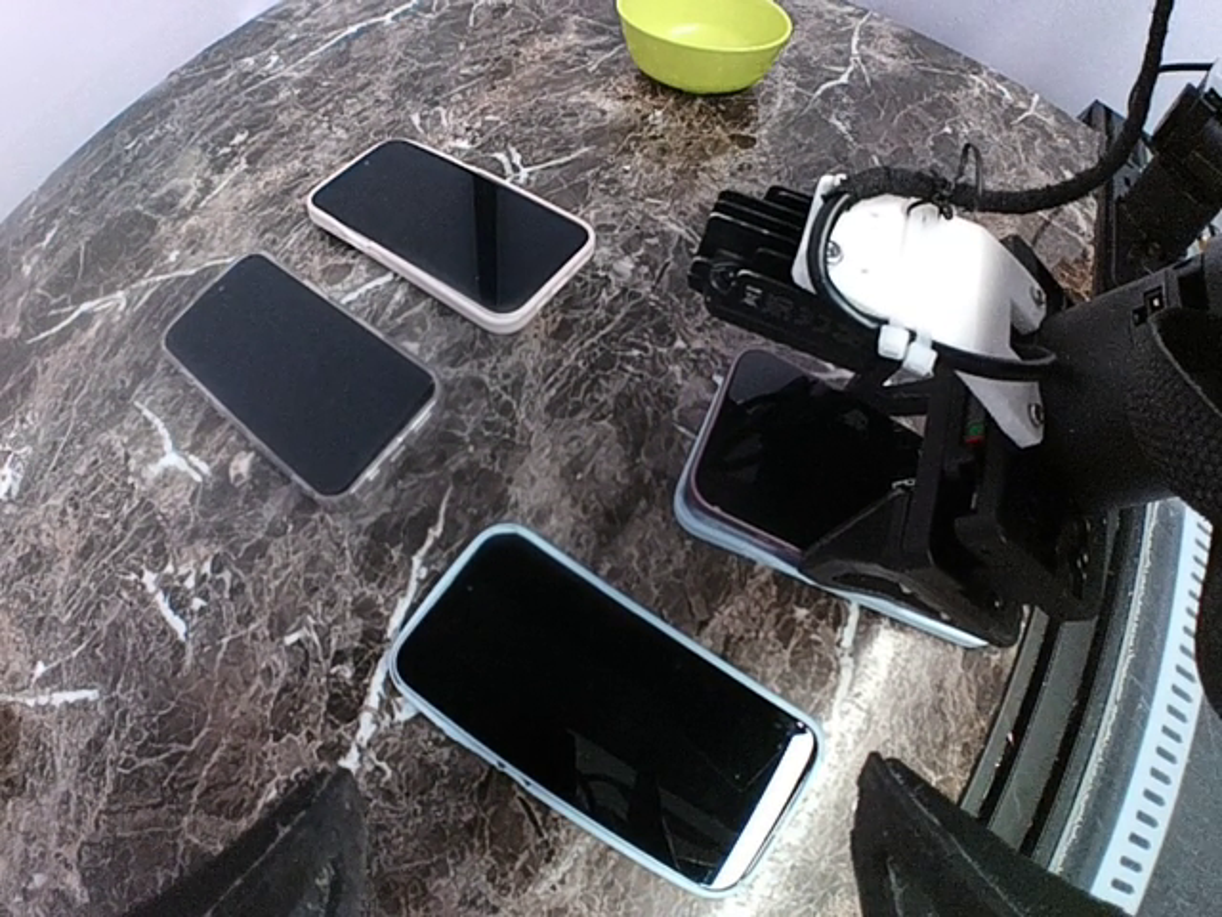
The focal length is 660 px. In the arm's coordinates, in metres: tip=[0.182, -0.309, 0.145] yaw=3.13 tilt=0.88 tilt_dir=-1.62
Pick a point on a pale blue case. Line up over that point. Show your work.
Pale blue case: at (602, 707)
Going straight down, the gripper lands at: (590, 785)
Gap right in the picture ≈ 0.005 m
Gap up in the picture ≈ 0.027 m
Picture right, in the arm's axes = (cos(yaw), sin(yaw)) = (cos(3.13), sin(3.13)) = (-1.000, 0.012)
Picture up, in the arm's axes = (-sin(yaw), cos(yaw)) = (-0.012, -1.000)
Move = gap right * picture right + gap up * picture up = 0.005 * (-1.000, 0.012) + 0.027 * (-0.012, -1.000) = (-0.005, -0.027) m
Goal = tip + move = (0.182, -0.309) + (-0.005, -0.027) = (0.177, -0.336) m
Distance to move = sqrt((-0.005)^2 + (-0.027)^2) = 0.027 m
Already lined up (within 0.02 m)? 0.027 >= 0.02, so no
